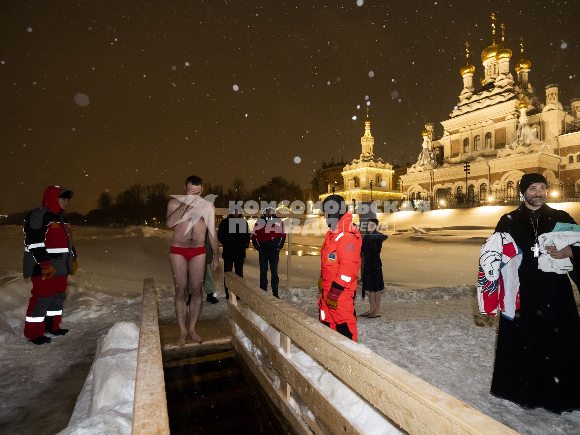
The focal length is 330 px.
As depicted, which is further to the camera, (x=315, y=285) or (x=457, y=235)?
(x=457, y=235)

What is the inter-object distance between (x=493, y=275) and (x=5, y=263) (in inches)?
508

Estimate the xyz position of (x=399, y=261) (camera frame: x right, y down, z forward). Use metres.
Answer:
(4.56, 1.82, 13.81)

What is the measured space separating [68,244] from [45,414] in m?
3.08

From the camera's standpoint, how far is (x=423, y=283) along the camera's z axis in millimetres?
9790

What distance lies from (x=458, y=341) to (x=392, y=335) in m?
0.96

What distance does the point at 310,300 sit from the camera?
25.2 ft

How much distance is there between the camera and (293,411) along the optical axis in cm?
295

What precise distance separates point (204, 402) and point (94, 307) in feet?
14.6

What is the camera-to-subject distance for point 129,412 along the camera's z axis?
267cm

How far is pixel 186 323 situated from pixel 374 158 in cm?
7144

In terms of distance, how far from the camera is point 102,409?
2708mm

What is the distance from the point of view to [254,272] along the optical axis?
11.1 metres

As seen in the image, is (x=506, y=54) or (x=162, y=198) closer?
(x=506, y=54)

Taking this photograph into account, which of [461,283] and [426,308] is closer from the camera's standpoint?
[426,308]

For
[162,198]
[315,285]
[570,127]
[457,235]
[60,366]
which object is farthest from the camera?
[162,198]

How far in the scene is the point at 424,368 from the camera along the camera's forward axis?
406 centimetres

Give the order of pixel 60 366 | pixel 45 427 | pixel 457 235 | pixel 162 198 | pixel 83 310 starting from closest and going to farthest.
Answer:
pixel 45 427 < pixel 60 366 < pixel 83 310 < pixel 457 235 < pixel 162 198

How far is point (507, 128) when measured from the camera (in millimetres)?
42171

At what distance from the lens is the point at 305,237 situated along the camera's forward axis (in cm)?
2498

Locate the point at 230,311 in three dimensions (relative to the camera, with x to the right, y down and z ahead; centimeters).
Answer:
(-88, 140, 500)

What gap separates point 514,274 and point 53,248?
6224 millimetres

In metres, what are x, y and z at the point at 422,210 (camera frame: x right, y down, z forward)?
(15.70, -0.83, 39.10)
